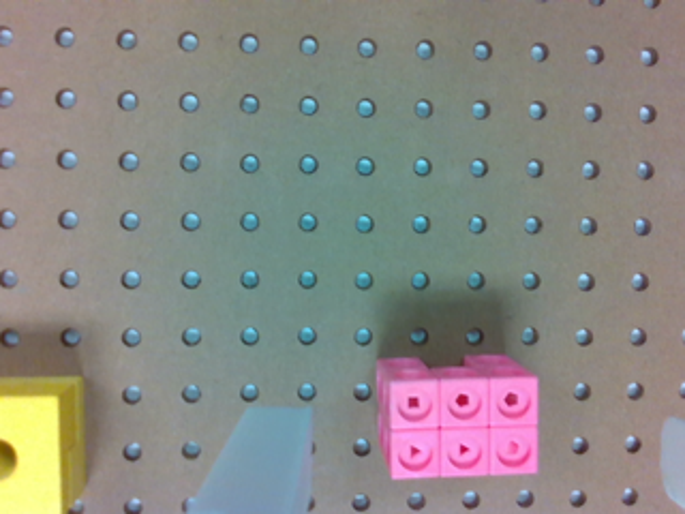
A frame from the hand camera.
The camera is 11.4in above the work surface.
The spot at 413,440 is 1.5in above the work surface.
